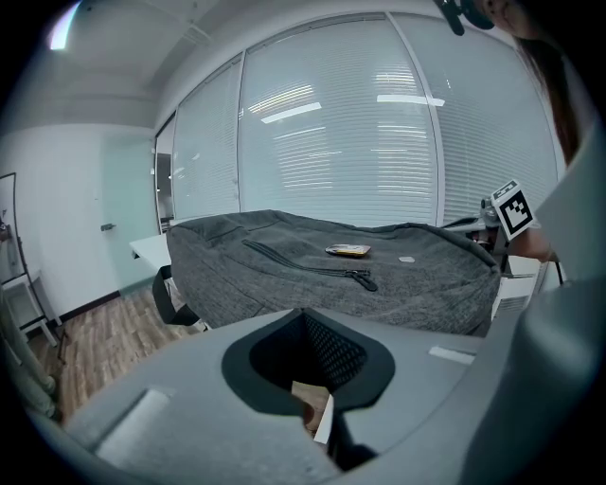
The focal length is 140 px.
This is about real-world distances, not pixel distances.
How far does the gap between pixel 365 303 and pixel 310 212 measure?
0.666 metres

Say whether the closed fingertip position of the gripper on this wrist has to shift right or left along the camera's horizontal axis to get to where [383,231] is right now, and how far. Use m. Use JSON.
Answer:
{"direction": "right", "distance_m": 0.180}

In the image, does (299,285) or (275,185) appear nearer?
(299,285)

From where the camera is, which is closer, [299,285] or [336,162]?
[299,285]

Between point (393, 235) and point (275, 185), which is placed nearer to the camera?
point (393, 235)

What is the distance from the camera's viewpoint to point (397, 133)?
0.493 m

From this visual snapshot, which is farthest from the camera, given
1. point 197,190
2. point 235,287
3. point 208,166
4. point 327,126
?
point 197,190

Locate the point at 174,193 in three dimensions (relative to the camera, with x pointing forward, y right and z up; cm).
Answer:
(130.1, -150.8, 54.7)

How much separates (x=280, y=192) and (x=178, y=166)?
1.426m

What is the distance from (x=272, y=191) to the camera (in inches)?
31.56

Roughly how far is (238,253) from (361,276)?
14.5 cm

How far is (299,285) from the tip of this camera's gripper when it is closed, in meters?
0.023

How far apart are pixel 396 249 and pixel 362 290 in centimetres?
14.5

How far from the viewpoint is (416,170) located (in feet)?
1.661

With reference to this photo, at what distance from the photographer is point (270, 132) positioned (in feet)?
2.356

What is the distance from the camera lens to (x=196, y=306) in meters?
0.096

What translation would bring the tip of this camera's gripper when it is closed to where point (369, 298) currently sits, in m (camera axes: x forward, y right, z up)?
(0.005, 0.051, 0.001)

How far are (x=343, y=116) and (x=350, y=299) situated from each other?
81.6 cm

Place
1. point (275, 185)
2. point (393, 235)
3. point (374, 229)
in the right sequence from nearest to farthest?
point (393, 235), point (374, 229), point (275, 185)

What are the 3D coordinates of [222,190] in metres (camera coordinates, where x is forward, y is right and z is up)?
(0.952, -0.604, 0.368)

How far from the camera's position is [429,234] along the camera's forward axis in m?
0.209

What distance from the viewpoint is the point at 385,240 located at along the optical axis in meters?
0.275

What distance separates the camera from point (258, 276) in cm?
13.3

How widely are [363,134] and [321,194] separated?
0.362 meters

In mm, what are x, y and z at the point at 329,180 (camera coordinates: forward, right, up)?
(670, 128, 296)

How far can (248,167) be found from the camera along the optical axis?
2.710 ft
